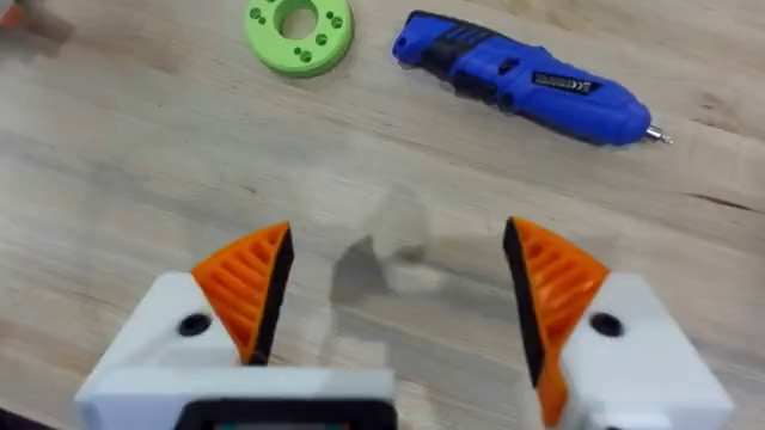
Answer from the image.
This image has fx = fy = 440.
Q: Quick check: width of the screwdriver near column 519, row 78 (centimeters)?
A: I'd estimate 5.1cm.
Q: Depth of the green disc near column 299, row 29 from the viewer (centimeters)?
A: Maybe 38.1cm.
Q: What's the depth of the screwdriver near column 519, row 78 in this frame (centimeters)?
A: Maybe 32.8cm.
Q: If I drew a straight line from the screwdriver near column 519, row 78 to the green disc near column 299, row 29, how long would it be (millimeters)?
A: About 192mm apart.
